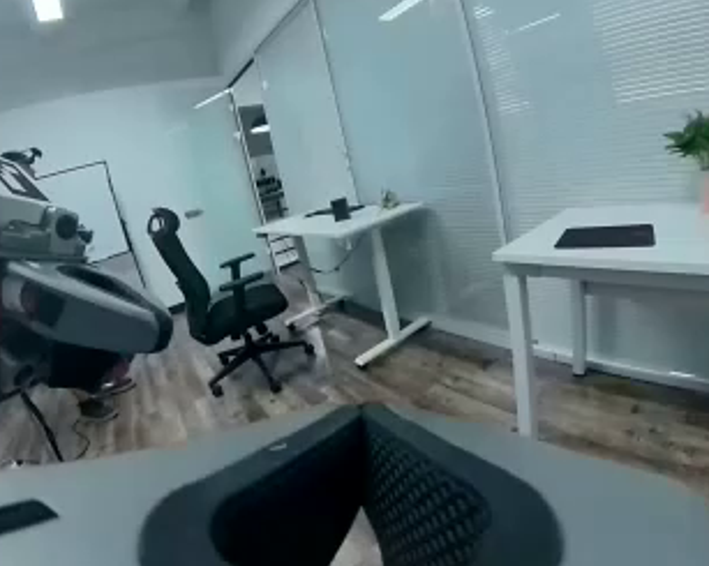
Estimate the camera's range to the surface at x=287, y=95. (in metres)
2.848 m
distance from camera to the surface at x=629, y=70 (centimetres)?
91.4 cm
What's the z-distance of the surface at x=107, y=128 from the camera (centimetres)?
312.7 cm
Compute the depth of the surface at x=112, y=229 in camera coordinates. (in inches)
124.0 in
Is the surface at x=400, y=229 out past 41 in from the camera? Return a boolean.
True
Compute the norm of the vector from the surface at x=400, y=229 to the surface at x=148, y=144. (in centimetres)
310.2 cm
